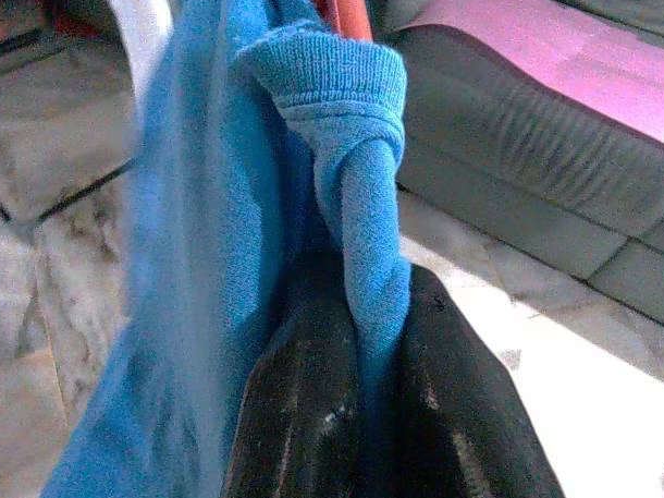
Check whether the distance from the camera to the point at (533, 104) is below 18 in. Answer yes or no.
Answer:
no
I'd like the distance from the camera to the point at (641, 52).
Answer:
33.6 in
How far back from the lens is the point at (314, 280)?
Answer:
3.0 in
